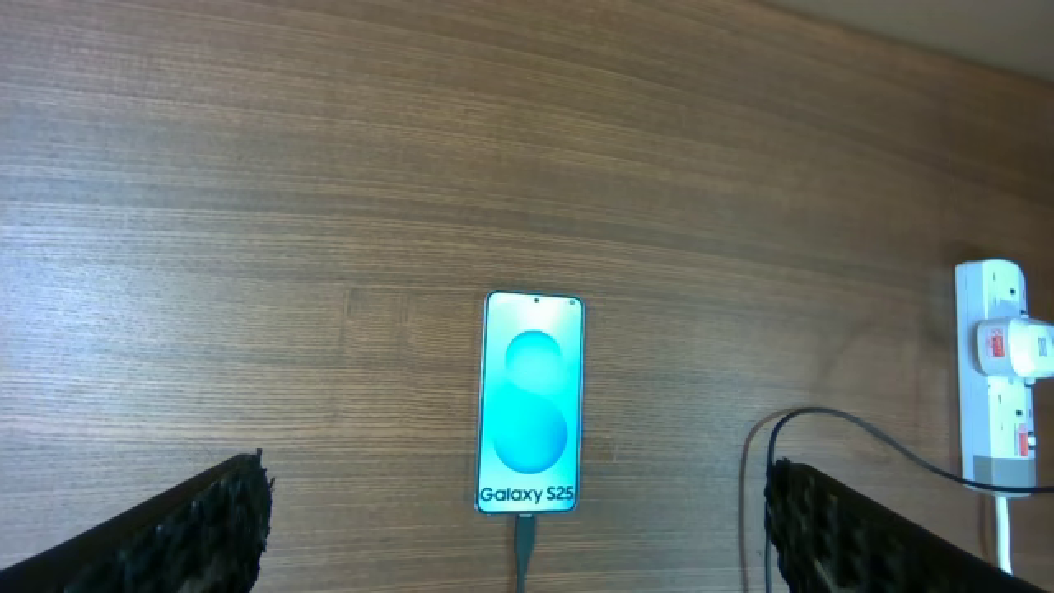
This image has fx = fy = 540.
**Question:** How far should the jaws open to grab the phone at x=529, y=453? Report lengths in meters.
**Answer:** 0.07m.

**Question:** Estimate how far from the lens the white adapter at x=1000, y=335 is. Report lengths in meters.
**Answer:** 0.44m.

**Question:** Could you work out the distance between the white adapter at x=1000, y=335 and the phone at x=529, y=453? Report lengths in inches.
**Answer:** 16in.

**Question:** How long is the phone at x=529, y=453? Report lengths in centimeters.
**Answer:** 14cm.

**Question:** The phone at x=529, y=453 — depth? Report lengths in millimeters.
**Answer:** 356mm.

